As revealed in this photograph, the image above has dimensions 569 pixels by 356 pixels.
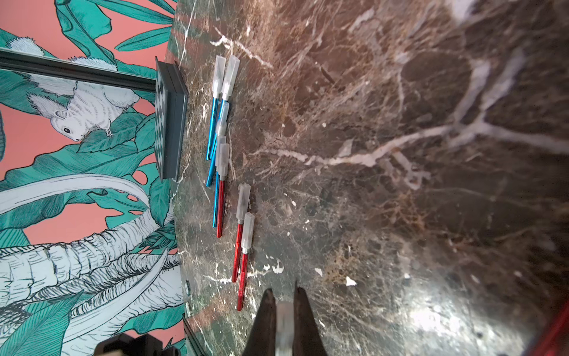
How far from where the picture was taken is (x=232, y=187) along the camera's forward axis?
275 mm

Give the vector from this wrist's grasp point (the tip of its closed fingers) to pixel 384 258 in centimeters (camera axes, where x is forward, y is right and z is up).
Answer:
(2.1, 5.9, 1.0)

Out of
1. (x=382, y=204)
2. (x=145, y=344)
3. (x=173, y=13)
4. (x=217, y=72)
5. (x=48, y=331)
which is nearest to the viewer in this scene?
(x=382, y=204)

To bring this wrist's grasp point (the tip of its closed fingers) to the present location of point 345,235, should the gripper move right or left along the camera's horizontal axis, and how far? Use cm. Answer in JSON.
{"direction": "right", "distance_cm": 4.3}

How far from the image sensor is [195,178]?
41.1cm

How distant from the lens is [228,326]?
0.329 m

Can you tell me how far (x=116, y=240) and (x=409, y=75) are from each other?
77.3 centimetres

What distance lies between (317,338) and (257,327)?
2.1 cm

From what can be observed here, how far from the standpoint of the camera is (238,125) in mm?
246

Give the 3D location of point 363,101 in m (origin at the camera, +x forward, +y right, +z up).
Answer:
(0.118, 0.049, 0.045)

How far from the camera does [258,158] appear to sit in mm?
215

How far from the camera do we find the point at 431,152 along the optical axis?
3.71 inches

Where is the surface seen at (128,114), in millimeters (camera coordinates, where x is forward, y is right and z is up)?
(647, -499, 209)

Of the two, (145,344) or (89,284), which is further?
(89,284)

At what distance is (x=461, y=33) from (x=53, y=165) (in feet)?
2.708

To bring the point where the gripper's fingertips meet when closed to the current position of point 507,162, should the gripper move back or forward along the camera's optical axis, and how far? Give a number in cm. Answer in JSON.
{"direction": "back", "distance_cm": 1.9}

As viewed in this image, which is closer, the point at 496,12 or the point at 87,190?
the point at 496,12

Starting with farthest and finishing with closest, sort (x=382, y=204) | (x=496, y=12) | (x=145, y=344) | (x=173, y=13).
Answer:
(x=173, y=13) > (x=145, y=344) > (x=382, y=204) > (x=496, y=12)

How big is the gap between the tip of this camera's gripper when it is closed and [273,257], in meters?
0.114

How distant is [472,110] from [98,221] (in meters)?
0.794

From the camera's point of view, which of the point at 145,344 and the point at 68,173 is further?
the point at 68,173

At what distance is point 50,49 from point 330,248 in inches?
31.65

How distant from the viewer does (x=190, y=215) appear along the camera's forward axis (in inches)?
18.46

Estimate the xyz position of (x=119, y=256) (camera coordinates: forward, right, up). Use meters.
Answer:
(0.592, -0.483, -0.204)

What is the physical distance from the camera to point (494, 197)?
0.079 m

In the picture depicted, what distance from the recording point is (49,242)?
0.515 m

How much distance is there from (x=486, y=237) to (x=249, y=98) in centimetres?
21.2
